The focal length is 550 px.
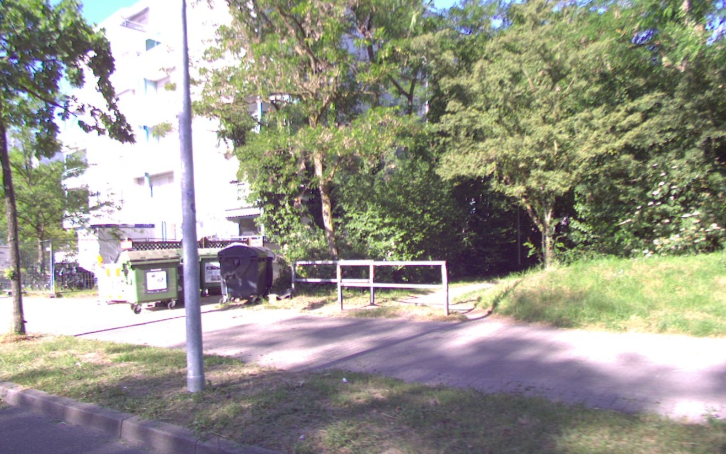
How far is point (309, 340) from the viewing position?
8.32 meters

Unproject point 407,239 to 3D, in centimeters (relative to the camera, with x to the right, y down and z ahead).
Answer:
(126, 37, 1610)

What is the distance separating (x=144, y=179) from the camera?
32.4 metres

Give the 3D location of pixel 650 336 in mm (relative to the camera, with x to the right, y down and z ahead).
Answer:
(3818, 1437, 7588)

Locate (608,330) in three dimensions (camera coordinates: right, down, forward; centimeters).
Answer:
(351, 146, 812)

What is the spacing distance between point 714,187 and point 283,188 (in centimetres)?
1119

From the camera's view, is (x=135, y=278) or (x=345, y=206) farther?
(x=345, y=206)

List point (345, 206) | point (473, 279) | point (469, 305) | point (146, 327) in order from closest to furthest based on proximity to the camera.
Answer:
point (146, 327)
point (469, 305)
point (345, 206)
point (473, 279)

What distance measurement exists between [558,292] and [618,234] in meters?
6.82

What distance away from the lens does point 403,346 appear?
7522mm

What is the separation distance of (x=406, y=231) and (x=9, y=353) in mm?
10571

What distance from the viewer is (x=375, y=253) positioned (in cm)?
1578

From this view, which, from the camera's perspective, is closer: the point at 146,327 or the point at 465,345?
the point at 465,345

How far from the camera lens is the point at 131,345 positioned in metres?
8.05

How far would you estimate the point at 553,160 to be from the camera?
1231cm

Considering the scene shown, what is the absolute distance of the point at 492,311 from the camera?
33.6 feet

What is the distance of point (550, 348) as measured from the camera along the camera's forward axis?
7.05m

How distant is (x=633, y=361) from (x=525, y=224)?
21891 millimetres

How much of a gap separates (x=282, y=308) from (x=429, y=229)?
6252 millimetres

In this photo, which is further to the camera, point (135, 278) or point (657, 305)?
point (135, 278)

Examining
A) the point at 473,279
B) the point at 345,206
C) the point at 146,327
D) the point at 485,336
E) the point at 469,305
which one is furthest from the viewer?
the point at 473,279

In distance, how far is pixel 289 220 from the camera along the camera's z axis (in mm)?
17866

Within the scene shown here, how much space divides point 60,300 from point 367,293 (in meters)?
10.3
